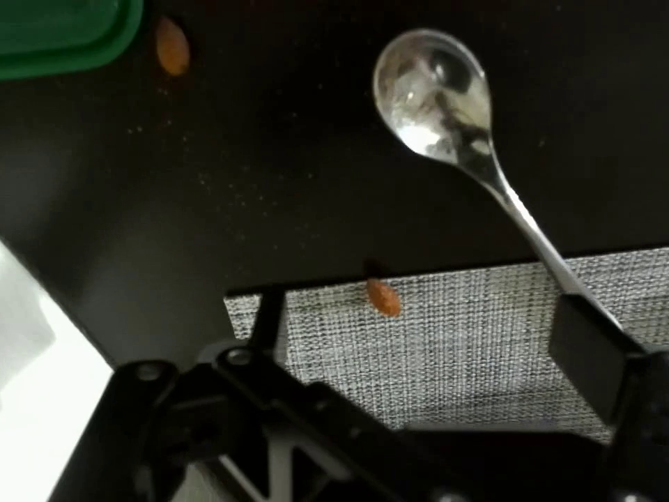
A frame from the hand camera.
<question>At what distance from the camera does the surface at (512, 374) appear in m?</question>
<answer>0.241m.</answer>
<question>Need depth of the spoon @ (432, 97) from the camera. Report lengths in m.</question>
<answer>0.162m.</answer>
<question>the depth at the surface at (575, 382) in m?</question>
<answer>0.149m.</answer>
<question>Which is further into the scene, the surface at (35, 23) or the surface at (563, 187)?</question>
<answer>The surface at (563, 187).</answer>
<question>What's the depth of the surface at (534, 268) in this frame in m?</question>
<answer>0.211m.</answer>
<question>Please report the distance between the lens and the surface at (429, 313). Report lengths in m.</question>
<answer>0.223m.</answer>
